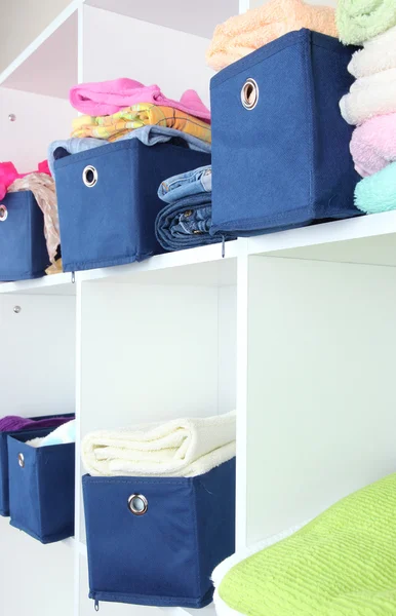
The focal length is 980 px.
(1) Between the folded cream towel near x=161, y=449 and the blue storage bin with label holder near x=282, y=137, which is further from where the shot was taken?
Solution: folded cream towel
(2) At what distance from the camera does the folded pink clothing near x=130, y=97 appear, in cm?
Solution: 160.3
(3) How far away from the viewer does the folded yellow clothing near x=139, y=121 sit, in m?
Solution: 1.559
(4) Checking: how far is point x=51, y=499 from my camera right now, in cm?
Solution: 177.0
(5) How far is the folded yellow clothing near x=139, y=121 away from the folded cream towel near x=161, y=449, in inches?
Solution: 20.5
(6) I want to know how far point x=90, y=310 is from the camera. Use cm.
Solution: 173.0
